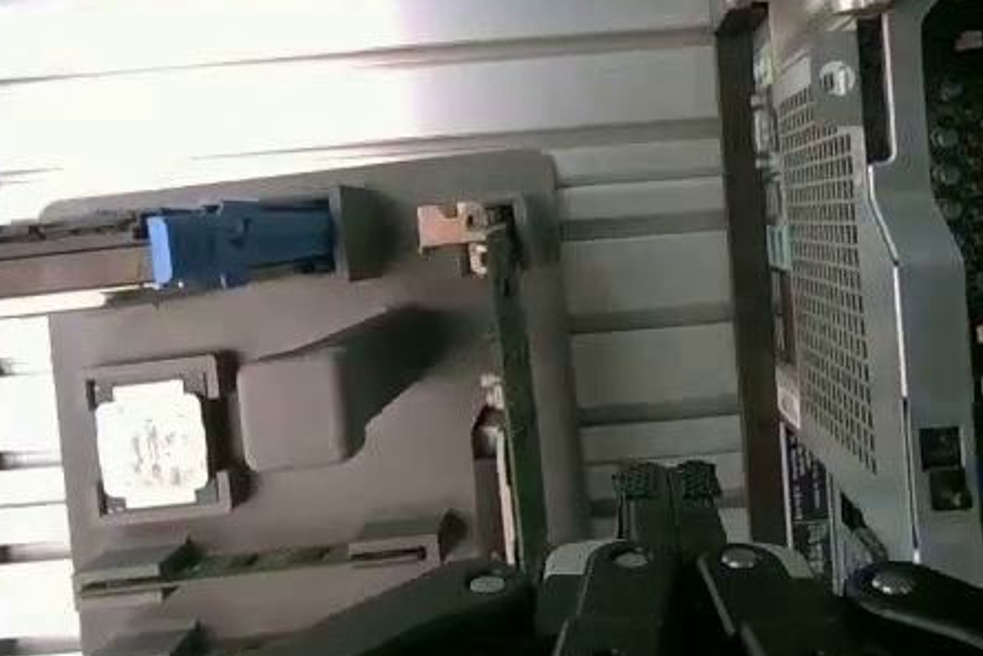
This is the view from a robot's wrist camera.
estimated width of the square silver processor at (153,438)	4.5 centimetres
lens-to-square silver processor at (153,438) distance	34.6 centimetres
